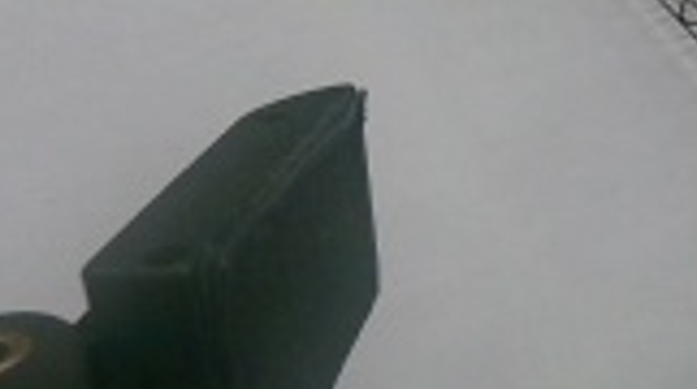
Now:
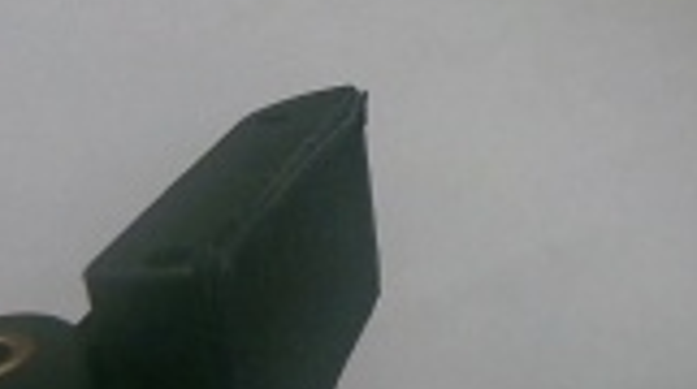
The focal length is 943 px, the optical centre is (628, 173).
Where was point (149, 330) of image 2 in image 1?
on the gripper
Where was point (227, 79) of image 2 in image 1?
hidden
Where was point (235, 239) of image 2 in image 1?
on the gripper
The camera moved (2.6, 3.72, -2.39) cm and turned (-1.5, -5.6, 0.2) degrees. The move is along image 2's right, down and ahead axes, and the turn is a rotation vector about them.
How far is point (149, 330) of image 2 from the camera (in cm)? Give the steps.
Same point in image 1: it moves with the camera, so can't triangulate
Estimated depth ≈ 6.9 cm
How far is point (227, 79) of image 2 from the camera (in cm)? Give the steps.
Same point in image 1: hidden, so can't triangulate
Estimated depth ≈ 20.6 cm
